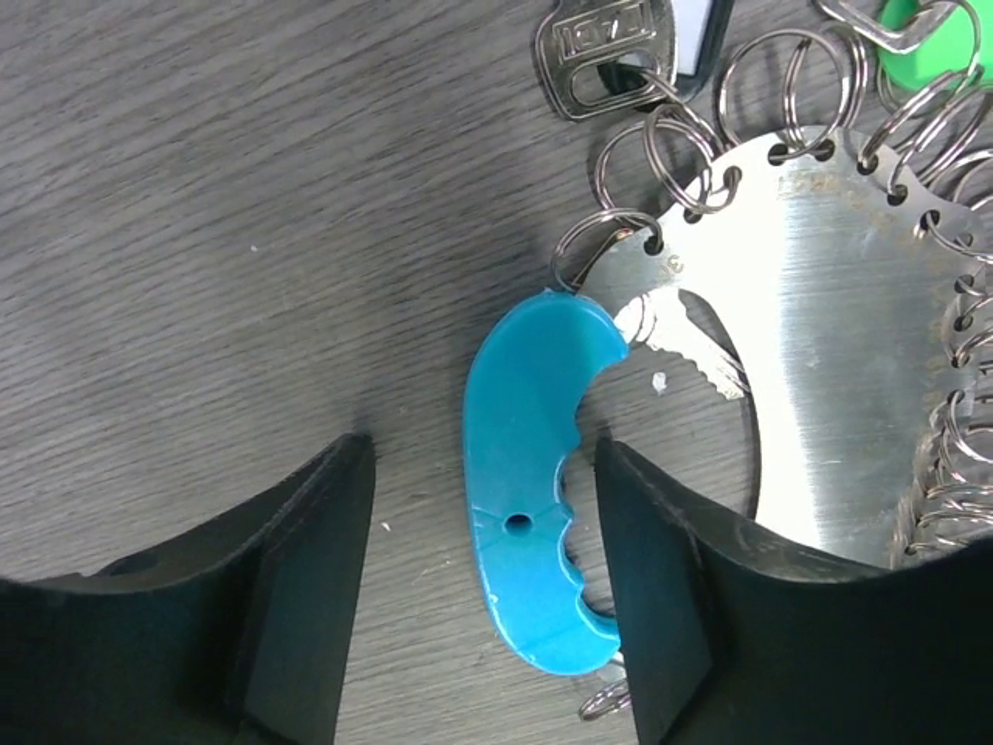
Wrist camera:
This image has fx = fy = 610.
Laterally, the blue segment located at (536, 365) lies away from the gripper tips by 0.5 in to the right.
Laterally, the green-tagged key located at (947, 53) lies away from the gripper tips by 3.4 in to the right.
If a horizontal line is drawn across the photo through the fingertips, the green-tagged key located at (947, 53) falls above it.
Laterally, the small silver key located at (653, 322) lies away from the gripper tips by 1.5 in to the right.
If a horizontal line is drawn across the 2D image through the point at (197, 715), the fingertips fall above it.
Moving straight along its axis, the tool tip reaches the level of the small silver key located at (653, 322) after 0.6 in.
